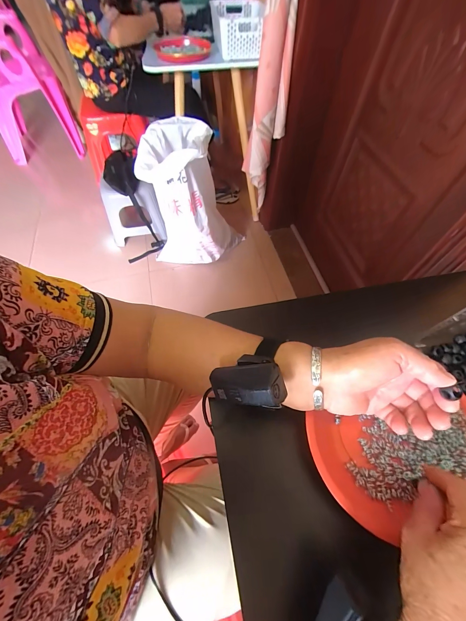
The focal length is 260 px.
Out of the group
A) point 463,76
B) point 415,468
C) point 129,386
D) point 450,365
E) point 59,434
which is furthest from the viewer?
point 463,76

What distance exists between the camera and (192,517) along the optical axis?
1.270 feet

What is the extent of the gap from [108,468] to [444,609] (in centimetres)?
27.4

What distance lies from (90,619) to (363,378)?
27.5cm

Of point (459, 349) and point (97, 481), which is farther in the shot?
point (459, 349)

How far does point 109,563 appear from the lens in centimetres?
21.6

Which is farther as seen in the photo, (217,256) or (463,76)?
(217,256)

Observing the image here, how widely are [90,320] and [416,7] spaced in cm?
96.0

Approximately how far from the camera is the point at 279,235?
5.128 feet

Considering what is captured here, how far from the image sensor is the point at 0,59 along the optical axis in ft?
4.37

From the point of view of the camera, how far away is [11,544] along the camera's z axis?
0.16m

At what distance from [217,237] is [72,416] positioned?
45.85 inches

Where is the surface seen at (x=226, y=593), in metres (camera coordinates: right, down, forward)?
(-0.008, 0.369, 0.338)

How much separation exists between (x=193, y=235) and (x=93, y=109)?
0.78 m

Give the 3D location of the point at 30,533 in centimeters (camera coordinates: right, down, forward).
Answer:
(-14.0, 15.4, 18.0)

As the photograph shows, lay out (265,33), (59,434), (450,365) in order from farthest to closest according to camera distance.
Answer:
(265,33) → (450,365) → (59,434)

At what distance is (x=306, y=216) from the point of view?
1.48m

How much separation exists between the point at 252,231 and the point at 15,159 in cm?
165.4

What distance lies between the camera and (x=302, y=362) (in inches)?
9.63

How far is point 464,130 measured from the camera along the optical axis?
57.6 cm

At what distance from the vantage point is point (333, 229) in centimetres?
133.3

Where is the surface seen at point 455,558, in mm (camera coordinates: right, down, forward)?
(151, 169, 177)

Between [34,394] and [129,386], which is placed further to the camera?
[129,386]
